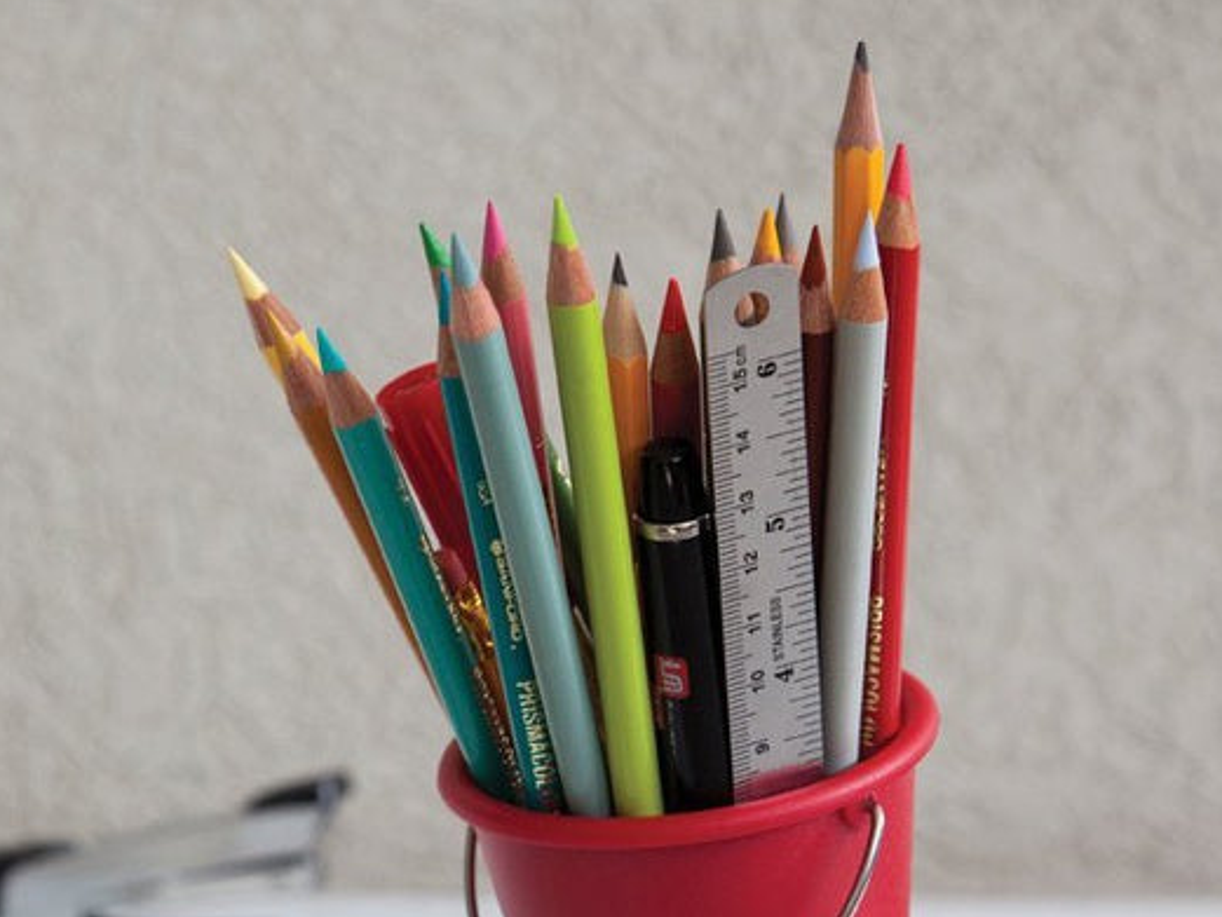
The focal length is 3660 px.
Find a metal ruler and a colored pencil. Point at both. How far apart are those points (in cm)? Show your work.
Metal ruler: at (761, 526), depth: about 59.4 cm
Colored pencil: at (603, 519), depth: about 59.1 cm
Difference across the image: about 2.6 cm
Depth difference = 59.4 - 59.1 = 0.3 cm
Total distance = sqrt(difference across the image^2 + depth difference^2) = sqrt(2.6^2 + 0.3^2) = 2.6 cm
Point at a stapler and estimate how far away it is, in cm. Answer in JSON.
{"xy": [167, 882], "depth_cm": 108.9}
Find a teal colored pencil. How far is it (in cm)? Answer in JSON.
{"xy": [526, 535], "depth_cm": 59.0}
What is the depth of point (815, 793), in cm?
60.7
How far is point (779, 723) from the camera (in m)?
0.607
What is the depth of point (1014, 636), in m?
1.063
